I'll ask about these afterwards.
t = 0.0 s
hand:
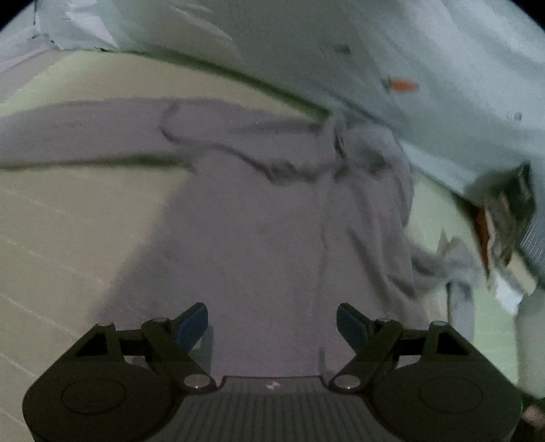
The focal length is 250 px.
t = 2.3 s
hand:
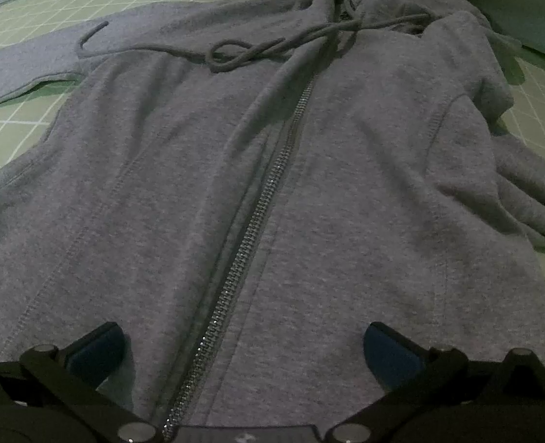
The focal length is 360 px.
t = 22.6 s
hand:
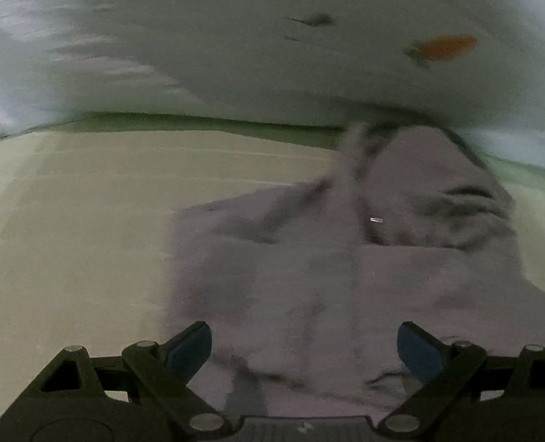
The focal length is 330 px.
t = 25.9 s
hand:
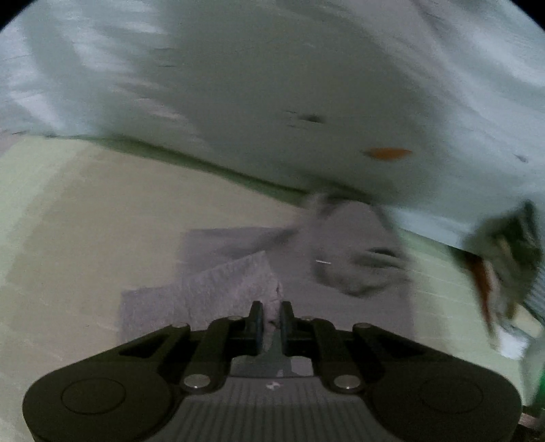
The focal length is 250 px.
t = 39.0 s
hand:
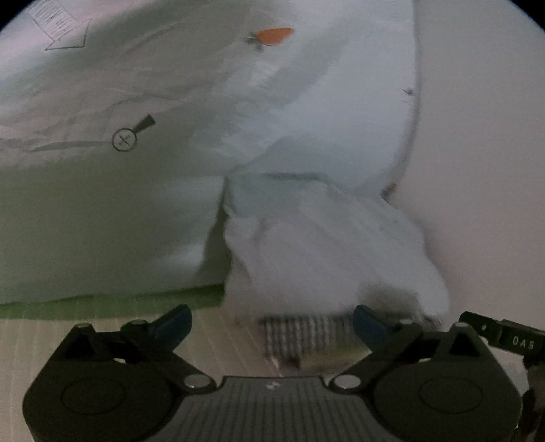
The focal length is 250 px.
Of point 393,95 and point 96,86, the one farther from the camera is point 393,95.
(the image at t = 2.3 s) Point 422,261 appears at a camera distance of 16.0 cm.
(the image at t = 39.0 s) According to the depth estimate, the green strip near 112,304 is 40.6 cm from the camera.
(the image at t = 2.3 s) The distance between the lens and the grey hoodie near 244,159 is 18.5 cm.
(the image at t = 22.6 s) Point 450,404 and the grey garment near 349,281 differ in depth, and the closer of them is point 450,404.
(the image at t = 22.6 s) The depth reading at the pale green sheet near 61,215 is 25.9 cm.
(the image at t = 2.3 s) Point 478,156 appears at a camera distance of 18.4 cm.
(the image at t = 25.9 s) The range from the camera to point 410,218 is 45.0 cm.
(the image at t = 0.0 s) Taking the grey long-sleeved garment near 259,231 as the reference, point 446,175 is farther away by 24.4 cm.
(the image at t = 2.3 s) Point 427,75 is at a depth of 21.9 cm.
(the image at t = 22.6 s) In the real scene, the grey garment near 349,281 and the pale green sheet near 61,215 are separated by 25.2 cm, point to point.
